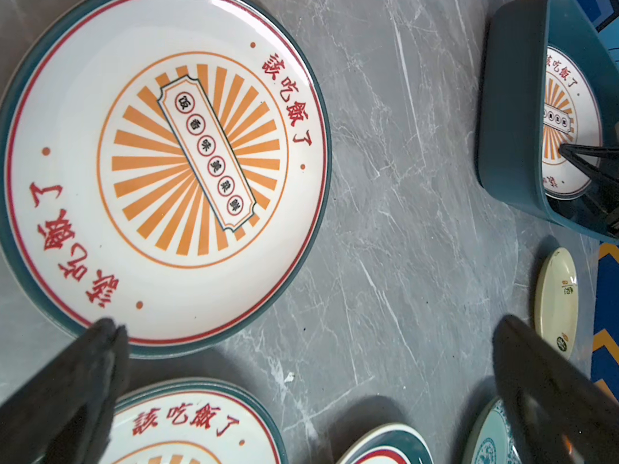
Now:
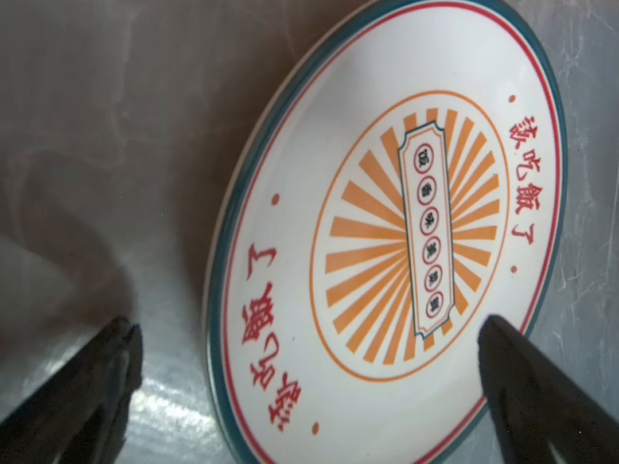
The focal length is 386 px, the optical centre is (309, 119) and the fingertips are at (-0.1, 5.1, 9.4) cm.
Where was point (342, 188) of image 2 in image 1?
[112, 136]
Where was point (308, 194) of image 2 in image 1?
[79, 144]
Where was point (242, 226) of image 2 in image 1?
[13, 171]
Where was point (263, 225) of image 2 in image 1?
[39, 170]
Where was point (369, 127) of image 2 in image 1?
[123, 89]
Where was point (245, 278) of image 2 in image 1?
[33, 206]
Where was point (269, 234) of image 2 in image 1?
[49, 176]
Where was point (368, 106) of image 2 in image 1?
[116, 76]
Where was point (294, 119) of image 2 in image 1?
[40, 96]
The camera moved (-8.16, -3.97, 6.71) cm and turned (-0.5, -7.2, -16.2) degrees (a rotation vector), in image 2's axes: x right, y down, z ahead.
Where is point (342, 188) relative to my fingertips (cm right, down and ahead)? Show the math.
Match in image 1: (112, 136)
Lens distortion: small
Corrected for the turn = (112, 136) rotated by (0.5, 7.2, 16.2) degrees = (172, 86)
Parallax in x = 172 - 342 = -170 px
Pixels from centre = 172 - 309 = -137 px
Depth = (focal length · move right - pixels from centre · move ahead) / parallax = (386 · (-8.16) - (-137) · 6.71) / (-170) = (-3149.76 - (-919.27)) / (-170) = -2230.49 / (-170) = 13.1 cm
Right of the camera = (x - centre x) · depth / focal length = (342 - 309) · 13.1 / 386 = 1.1 cm
Down from the camera = (y - centre y) · depth / focal length = (188 - 119) · 13.1 / 386 = 2.3 cm
Offset = (right, down, depth) - fingertips = (1.1, 2.3, 13.1) - (-0.1, 5.1, 9.4) = (1.2, -2.8, 3.7) cm
Would closing now pinch that exact spot? no
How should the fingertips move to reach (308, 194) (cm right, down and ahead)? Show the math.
Match in image 1: (79, 144)
Lens distortion: small
Corrected for the turn = (79, 144) rotated by (0.5, 7.2, 16.2) degrees = (142, 85)
Parallax in x = 142 - 308 = -166 px
Pixels from centre = 142 - 309 = -167 px
Depth = (focal length · move right - pixels from centre · move ahead) / parallax = (386 · (-8.16) - (-167) · 6.71) / (-166) = (-3149.76 - (-1120.57)) / (-166) = -2029.19 / (-166) = 12.2 cm
Right of the camera ≈ 0.0 cm
Down from the camera ≈ 2.2 cm
Offset = (right, down, depth) - fingertips = (0.0, 2.2, 12.2) - (-0.1, 5.1, 9.4) = (0.1, -2.9, 2.8) cm
Would closing now pinch that exact spot? no
